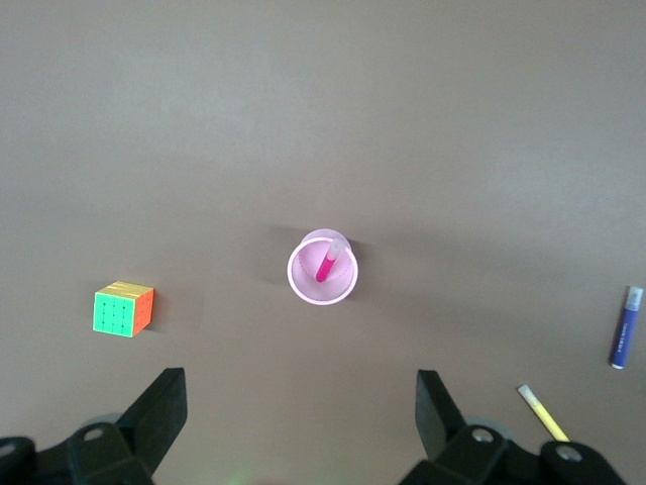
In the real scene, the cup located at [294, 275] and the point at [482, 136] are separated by 33 cm, point to point.
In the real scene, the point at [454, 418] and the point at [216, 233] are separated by 53 cm, point to point.
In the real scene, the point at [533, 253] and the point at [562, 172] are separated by 12 cm, point to point.
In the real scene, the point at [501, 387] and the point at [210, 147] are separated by 59 cm, point to point.
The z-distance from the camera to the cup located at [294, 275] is 53 cm.
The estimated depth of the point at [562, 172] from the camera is 57 cm.
